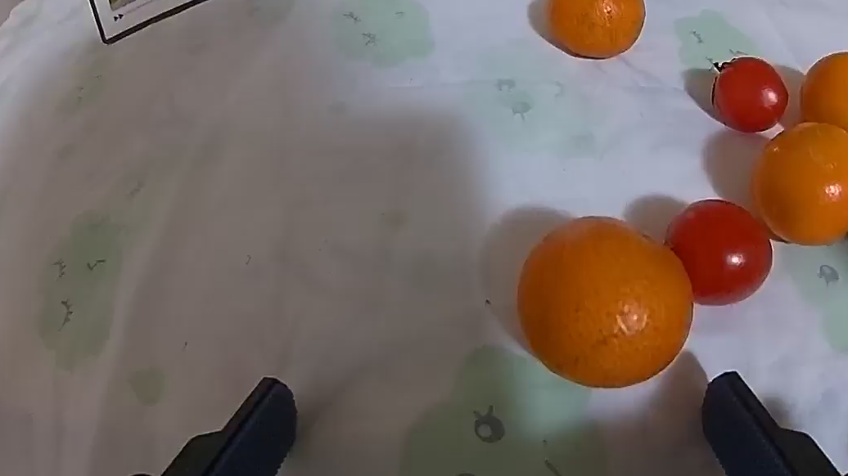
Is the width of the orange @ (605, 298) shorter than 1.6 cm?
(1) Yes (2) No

(2) No

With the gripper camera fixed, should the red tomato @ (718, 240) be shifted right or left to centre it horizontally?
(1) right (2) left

(2) left

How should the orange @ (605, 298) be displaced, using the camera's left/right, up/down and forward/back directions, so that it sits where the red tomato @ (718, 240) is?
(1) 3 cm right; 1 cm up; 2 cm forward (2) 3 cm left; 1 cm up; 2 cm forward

(1) 3 cm right; 1 cm up; 2 cm forward

